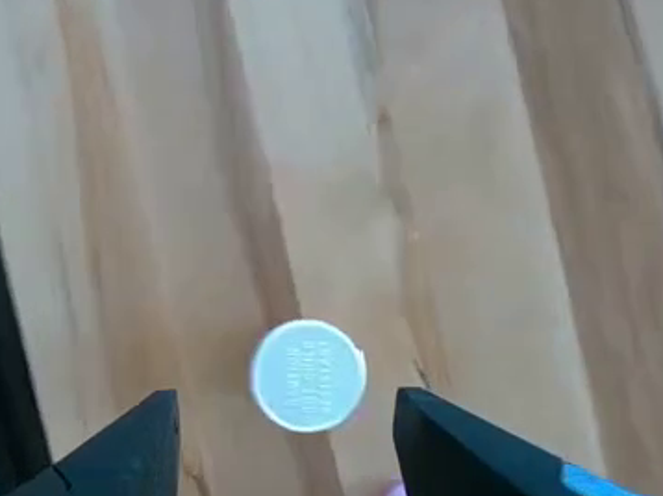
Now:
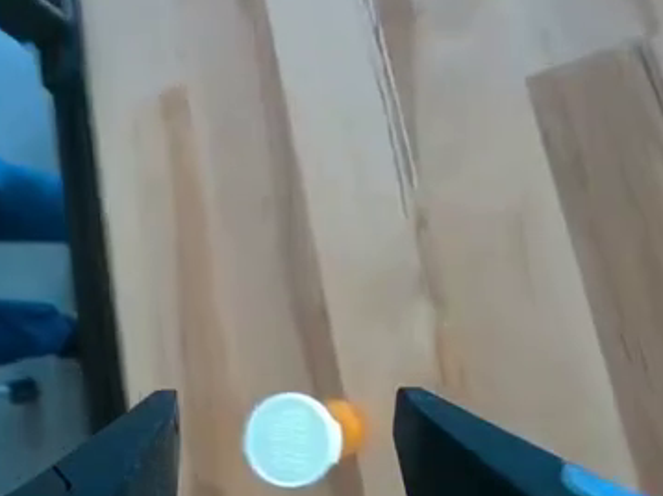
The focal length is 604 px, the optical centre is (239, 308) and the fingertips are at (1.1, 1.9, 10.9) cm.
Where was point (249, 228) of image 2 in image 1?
[175, 118]
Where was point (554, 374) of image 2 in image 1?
[519, 289]
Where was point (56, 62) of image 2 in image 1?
out of view
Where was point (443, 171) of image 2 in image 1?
[405, 64]
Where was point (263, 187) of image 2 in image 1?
[193, 70]
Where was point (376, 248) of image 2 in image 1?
[333, 152]
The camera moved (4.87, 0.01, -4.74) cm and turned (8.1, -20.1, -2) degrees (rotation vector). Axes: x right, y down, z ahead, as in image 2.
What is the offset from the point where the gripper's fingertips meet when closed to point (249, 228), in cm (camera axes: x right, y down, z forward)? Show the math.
Same point in image 1: (175, 118)
Lens distortion: small
Without the rotation = (175, 118) rotated by (-8.1, 20.1, 2) degrees = (394, 207)
Parallax in x = 394 − 249 = 145 px
Pixels from centre = 394 − 239 = 155 px
Depth = (focal length × move right − pixels from centre × move ahead) ÷ parallax = (604 × 4.87 − 155 × (-4.74)) ÷ 145 = (2941.48 − (-734.7)) ÷ 145 = 3676.18 ÷ 145 = 25.4 cm
Right of the camera = (x − centre x) × depth ÷ focal length = (249 − 239) × 25.4 ÷ 604 = 0.4 cm
Down from the camera = (y − centre y) × depth ÷ focal length = (228 − 308) × 25.4 ÷ 604 = -3.4 cm
Offset = (right, down, depth) − fingertips = (0.4, -3.4, 25.4) − (1.1, 1.9, 10.9) = (-0.7, -5.3, 14.5) cm
If I closed now, would that point be between the fingertips? no
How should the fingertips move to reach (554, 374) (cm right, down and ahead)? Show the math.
Same point in image 1: (519, 289)
Lens distortion: small
Without the rotation = (519, 289) rotated by (-8.1, 20.1, 2) degrees = (846, 400)
Parallax in x = 846 − 554 = 292 px
Pixels from centre = 846 − 239 = 607 px
Depth = (focal length × move right − pixels from centre × move ahead) ÷ parallax = (604 × 4.87 − 607 × (-4.74)) ÷ 292 = (2941.48 − (-2877.18)) ÷ 292 = 5818.66 ÷ 292 = 19.9 cm
Right of the camera = (x − centre x) × depth ÷ focal length = (554 − 239) × 19.9 ÷ 604 = 10.4 cm
Down from the camera = (y − centre y) × depth ÷ focal length = (374 − 308) × 19.9 ÷ 604 = 2.2 cm
Offset = (right, down, depth) − fingertips = (10.4, 2.2, 19.9) − (1.1, 1.9, 10.9) = (9.3, 0.3, 9.0) cm
If I closed now, would that point be between the fingertips? no
